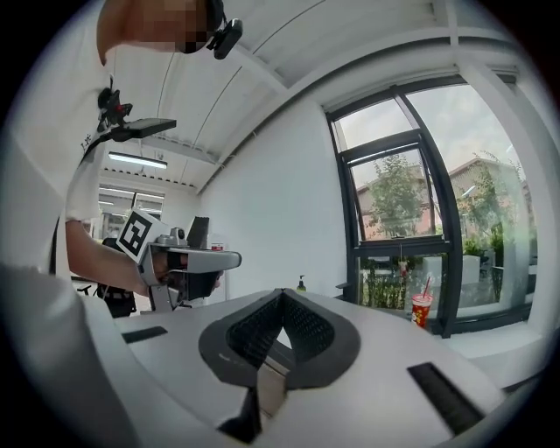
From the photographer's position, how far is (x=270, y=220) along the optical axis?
1.257m

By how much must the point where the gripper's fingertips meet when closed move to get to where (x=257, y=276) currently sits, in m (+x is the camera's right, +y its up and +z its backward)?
(-0.252, -0.492, -1.208)

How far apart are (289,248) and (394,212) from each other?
0.882 m

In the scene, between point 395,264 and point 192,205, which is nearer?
point 395,264

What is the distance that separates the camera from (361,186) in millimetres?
1022

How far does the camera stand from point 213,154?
2157 millimetres

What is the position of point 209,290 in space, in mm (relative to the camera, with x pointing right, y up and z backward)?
(-128, -116, -201)

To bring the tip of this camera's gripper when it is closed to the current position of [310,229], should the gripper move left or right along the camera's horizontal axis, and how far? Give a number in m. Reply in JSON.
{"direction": "right", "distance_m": 0.210}

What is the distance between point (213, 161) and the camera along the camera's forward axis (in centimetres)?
217.2

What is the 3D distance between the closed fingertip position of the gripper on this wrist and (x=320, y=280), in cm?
84.7

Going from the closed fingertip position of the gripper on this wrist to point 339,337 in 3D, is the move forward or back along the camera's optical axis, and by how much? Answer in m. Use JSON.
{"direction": "back", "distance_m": 0.060}

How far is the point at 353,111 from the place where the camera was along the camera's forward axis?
105.0 centimetres

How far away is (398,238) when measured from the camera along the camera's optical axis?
0.742 metres

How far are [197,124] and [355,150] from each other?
82.77 inches

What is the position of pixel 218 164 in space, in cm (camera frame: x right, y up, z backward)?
(-120.6, 114.4, -221.5)

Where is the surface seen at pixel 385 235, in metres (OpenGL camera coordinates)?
(0.792, -0.085, -0.866)

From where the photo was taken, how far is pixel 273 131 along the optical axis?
4.657 ft

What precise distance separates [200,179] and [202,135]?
1600 mm

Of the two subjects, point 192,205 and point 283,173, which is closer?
point 283,173

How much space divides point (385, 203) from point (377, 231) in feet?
0.759

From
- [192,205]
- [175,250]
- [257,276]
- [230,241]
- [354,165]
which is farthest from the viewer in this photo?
[192,205]

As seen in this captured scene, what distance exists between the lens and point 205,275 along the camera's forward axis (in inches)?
7.73

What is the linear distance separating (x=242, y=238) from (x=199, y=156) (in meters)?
1.794

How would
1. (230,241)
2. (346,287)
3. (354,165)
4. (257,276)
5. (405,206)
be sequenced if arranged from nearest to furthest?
(346,287) → (405,206) → (354,165) → (257,276) → (230,241)

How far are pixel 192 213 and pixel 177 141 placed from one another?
2.122 meters

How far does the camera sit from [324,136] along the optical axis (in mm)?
963

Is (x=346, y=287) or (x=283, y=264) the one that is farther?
(x=283, y=264)
